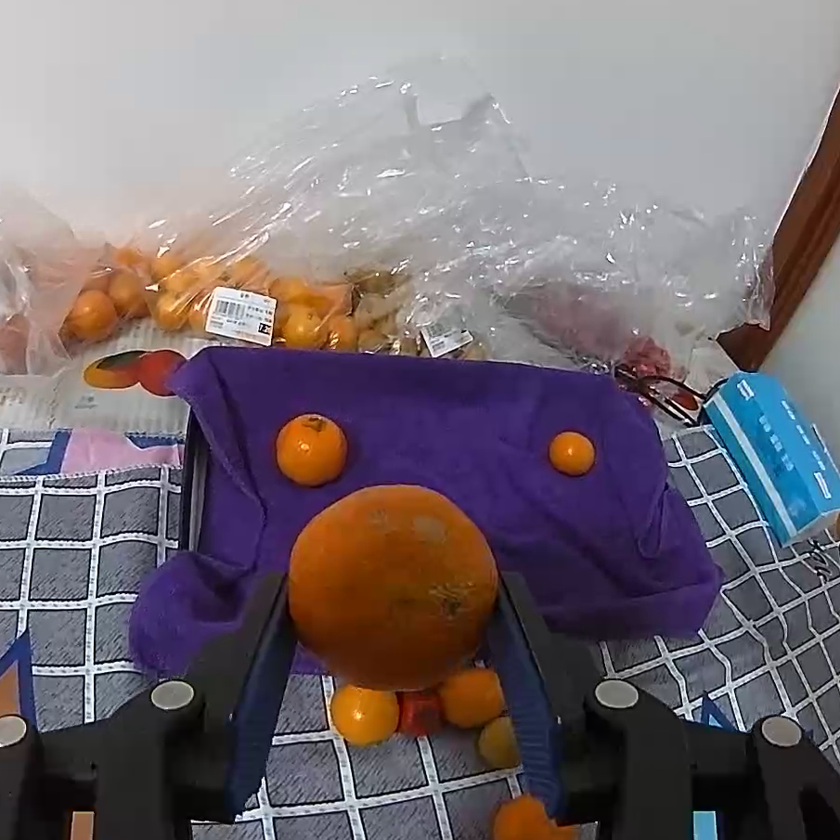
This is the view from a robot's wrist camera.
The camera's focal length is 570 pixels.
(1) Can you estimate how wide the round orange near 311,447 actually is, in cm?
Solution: Around 4.3 cm, I'd say.
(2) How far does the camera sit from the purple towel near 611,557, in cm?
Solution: Approximately 36.1 cm.
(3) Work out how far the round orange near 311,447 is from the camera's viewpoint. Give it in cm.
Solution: I'd say 33.2 cm.
